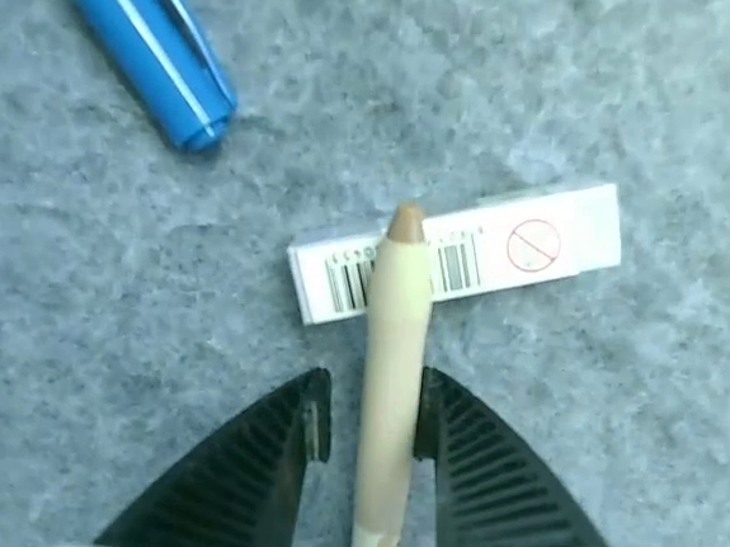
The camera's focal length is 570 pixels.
d(pixel (550, 122), the small box near (521, 243)) (mm) = 28
the small box near (521, 243) distance from lens (mm) = 102
pixel (206, 20) distance to camera (mm) = 107
pixel (610, 122)–pixel (168, 498) distance (mm) = 104
real distance pixel (667, 122) to pixel (168, 79) (mm) = 95
estimated 3D distance, pixel (206, 20) to pixel (585, 519) (mm) = 106
sensor-to-pixel (168, 79) distance (mm) = 99
